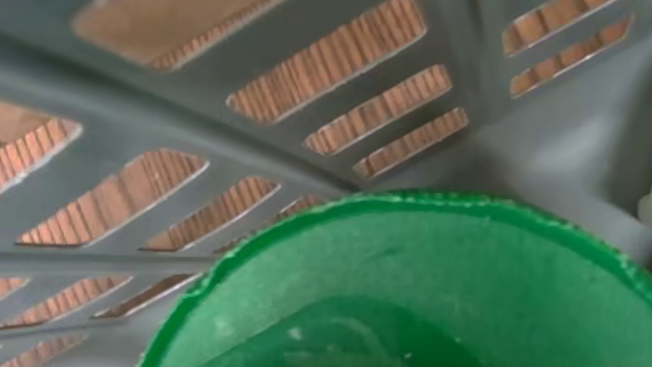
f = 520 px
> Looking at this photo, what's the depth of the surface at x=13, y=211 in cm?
I'd estimate 6.8 cm.
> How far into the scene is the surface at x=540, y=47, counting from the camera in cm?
About 8.8 cm.
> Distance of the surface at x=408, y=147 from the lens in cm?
Roughly 10.9 cm from the viewpoint.
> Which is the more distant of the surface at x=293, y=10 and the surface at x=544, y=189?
The surface at x=544, y=189 is the more distant one.
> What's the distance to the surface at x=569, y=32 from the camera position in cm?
8.7 cm from the camera.
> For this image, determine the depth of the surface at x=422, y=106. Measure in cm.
Somewhere near 9.3 cm.
